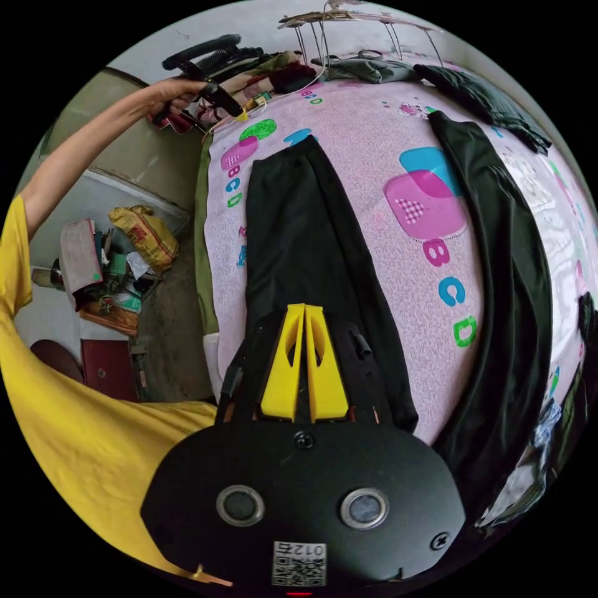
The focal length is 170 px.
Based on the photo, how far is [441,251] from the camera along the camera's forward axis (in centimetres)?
19.0

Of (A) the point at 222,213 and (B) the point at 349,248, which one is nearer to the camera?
(B) the point at 349,248

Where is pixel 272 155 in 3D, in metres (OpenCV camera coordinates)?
(-0.065, -0.336, 0.305)

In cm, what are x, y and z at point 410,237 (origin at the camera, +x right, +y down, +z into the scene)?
(15.5, -9.5, 20.7)

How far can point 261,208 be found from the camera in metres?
0.290

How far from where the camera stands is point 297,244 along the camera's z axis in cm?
26.3

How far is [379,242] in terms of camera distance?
0.222 metres

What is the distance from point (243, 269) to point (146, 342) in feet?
8.560

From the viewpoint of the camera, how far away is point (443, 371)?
17.5 cm

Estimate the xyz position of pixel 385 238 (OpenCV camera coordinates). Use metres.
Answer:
(0.119, -0.094, 0.219)

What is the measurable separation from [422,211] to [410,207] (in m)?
0.020

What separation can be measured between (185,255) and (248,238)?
5.609ft

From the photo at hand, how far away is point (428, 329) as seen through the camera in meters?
0.188

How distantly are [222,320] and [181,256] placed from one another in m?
1.785

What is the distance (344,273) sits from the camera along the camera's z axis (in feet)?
0.766

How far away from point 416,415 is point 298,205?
1.199 ft

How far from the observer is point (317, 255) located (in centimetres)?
25.0

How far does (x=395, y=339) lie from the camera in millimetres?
194

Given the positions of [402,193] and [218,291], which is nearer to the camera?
[402,193]

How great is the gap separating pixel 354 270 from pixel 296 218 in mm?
130
